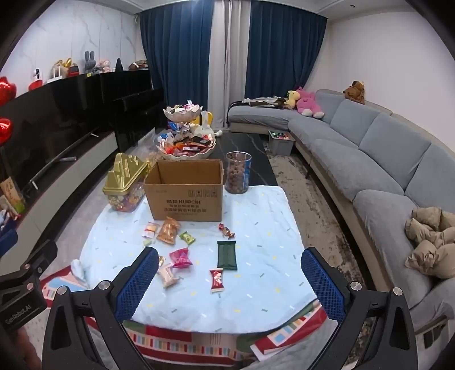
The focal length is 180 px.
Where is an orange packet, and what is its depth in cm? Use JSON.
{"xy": [168, 230], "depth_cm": 48.8}
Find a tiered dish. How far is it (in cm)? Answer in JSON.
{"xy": [186, 145], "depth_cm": 74.7}
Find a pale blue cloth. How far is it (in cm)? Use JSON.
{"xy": [256, 216], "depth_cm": 58.9}
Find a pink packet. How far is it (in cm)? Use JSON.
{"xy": [180, 258], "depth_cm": 41.4}
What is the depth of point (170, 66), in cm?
207.4
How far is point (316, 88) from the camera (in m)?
2.352
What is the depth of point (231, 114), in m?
1.990
